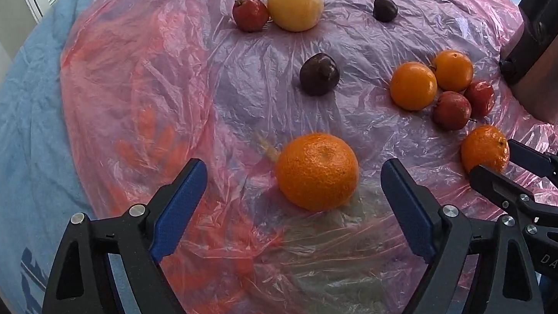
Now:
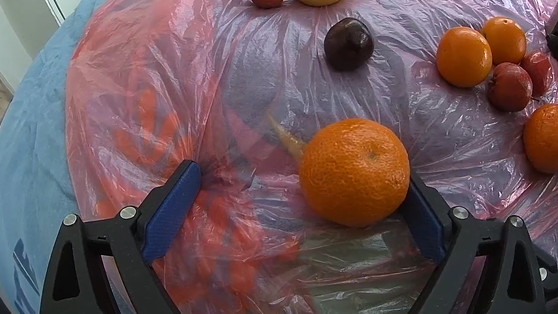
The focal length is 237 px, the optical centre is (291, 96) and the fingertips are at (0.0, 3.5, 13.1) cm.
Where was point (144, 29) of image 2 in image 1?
[141, 48]
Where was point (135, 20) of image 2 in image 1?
[130, 37]
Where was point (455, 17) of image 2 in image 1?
[413, 48]
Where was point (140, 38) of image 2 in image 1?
[137, 57]
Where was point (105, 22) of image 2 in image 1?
[96, 32]
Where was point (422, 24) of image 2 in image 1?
[383, 54]
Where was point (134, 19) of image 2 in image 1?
[129, 36]
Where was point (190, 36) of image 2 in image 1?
[185, 59]
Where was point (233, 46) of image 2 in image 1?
[223, 70]
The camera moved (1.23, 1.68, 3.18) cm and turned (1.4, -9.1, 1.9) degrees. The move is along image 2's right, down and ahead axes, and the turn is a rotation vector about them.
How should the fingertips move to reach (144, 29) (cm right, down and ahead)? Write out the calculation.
Match in image 1: (141, 48)
Lens distortion: large, but it mostly cancels out here
With the camera's turn undone = (141, 48) rotated by (-1.4, 9.1, -1.9) degrees = (189, 62)
Disparity in x = 189 - 144 = 45 px
Pixels from centre = 189 - 291 = -102 px
Depth = (focal length * move right - pixels from centre * move ahead) / disparity = (237 * 1.23 - (-102) * 3.18) / 45 = (291.51 - (-324.36)) / 45 = 615.87 / 45 = 13.7 cm
Right of the camera ≈ -10.3 cm
Down from the camera ≈ -4.7 cm
From the fingertips = (right, down, depth) - fingertips = (-10.3, -4.7, 13.7) - (0.0, 3.5, 13.1) = (-10.3, -8.2, 0.6) cm
Between the fingers? no
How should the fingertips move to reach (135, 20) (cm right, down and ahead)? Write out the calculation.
Match in image 1: (130, 37)
Lens distortion: large, but it mostly cancels out here
With the camera's turn undone = (130, 37) rotated by (-1.4, 9.1, -1.9) degrees = (179, 52)
Disparity in x = 179 - 135 = 44 px
Pixels from centre = 179 - 291 = -112 px
Depth = (focal length * move right - pixels from centre * move ahead) / disparity = (237 * 1.23 - (-112) * 3.18) / 44 = (291.51 - (-356.16)) / 44 = 647.67 / 44 = 14.7 cm
Right of the camera ≈ -12.1 cm
Down from the camera ≈ -5.9 cm
From the fingertips = (right, down, depth) - fingertips = (-12.1, -5.9, 14.7) - (0.0, 3.5, 13.1) = (-12.1, -9.4, 1.6) cm
Between the fingers? no
